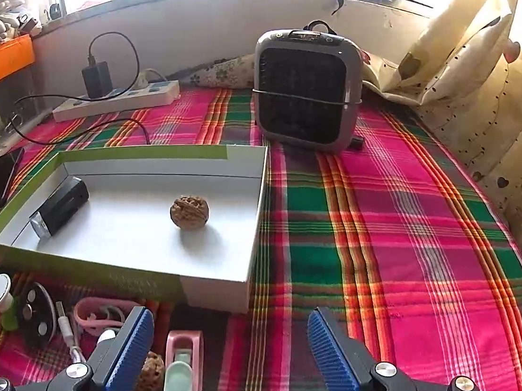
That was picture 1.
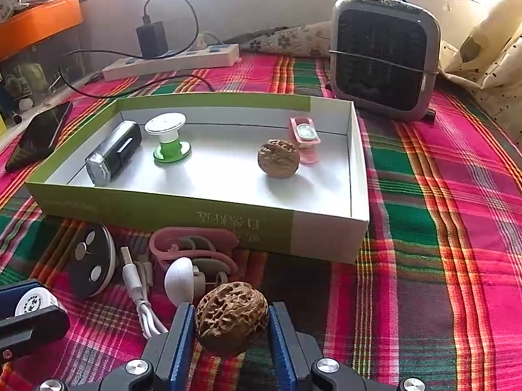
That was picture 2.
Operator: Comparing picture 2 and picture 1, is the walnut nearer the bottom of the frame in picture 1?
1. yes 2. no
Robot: 2.
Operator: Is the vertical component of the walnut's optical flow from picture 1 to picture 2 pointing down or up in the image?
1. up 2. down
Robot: 2.
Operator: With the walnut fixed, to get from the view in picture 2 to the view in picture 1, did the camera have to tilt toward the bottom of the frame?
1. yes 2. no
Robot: 1.
